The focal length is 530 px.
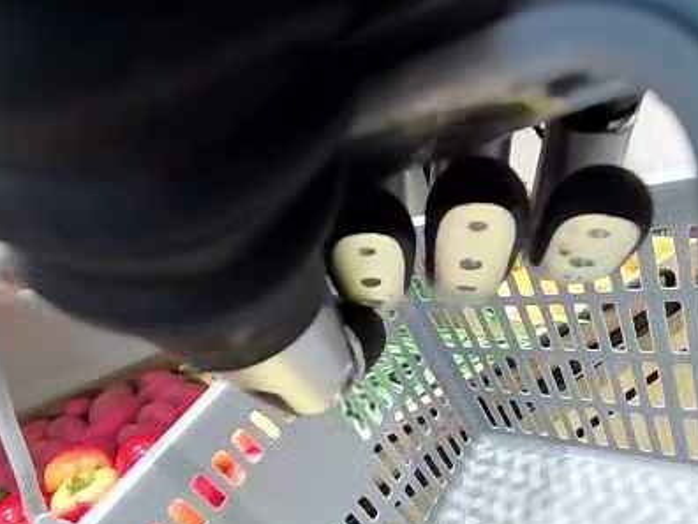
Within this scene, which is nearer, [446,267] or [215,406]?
[446,267]

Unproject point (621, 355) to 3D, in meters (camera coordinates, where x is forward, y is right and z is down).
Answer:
(0.266, 0.140, 0.048)

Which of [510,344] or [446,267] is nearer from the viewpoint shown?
[446,267]

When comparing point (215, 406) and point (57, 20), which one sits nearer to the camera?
point (57, 20)

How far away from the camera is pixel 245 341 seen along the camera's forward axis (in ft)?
0.26

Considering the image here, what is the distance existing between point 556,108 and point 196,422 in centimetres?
22.6

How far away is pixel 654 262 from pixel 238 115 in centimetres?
23.9

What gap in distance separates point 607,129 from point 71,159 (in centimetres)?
9.0

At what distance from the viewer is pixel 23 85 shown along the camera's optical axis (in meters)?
0.05

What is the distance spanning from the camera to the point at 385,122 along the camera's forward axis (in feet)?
0.23

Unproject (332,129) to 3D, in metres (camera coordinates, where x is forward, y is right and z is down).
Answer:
(0.065, -0.002, -0.015)

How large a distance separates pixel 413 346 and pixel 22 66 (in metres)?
0.34

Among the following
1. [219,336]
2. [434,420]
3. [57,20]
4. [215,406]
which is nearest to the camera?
[57,20]

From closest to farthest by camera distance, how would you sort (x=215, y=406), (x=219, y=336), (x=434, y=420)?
(x=219, y=336)
(x=215, y=406)
(x=434, y=420)

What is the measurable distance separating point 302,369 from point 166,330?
0.101 ft

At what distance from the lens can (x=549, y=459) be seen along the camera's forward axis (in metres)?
0.33

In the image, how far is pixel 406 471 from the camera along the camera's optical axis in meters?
0.34

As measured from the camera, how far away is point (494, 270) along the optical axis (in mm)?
104

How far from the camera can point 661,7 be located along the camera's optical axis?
0.160ft

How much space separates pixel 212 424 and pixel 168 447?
2.4 cm

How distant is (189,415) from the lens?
249 mm

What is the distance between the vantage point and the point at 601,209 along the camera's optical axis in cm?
9.4

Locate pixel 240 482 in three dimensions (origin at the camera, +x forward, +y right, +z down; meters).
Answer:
(0.268, -0.056, 0.114)
